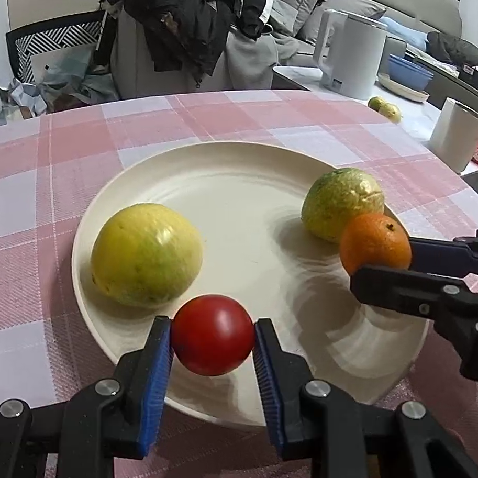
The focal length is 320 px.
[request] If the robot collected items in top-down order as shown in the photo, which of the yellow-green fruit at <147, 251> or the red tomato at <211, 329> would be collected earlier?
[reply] the yellow-green fruit
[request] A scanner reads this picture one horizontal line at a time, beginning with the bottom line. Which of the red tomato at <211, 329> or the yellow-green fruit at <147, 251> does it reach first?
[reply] the red tomato
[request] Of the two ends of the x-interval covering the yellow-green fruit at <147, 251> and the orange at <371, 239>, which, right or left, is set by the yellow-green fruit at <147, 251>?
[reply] left
